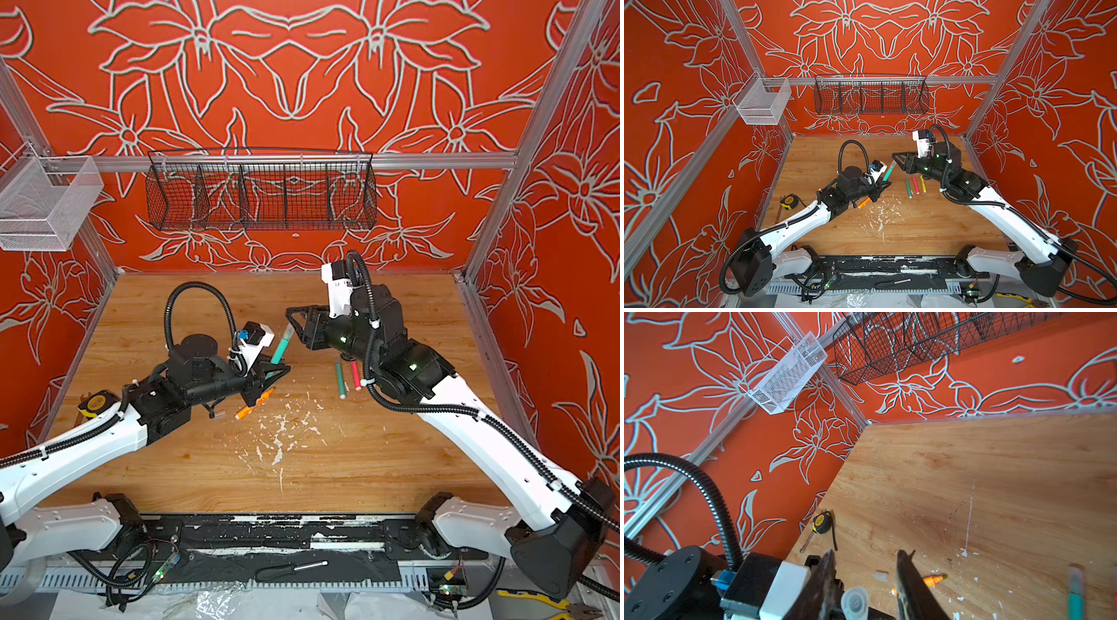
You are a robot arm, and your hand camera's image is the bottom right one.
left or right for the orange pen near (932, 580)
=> Right
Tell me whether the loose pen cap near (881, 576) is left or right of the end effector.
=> Right
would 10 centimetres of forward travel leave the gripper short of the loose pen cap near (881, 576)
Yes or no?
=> Yes
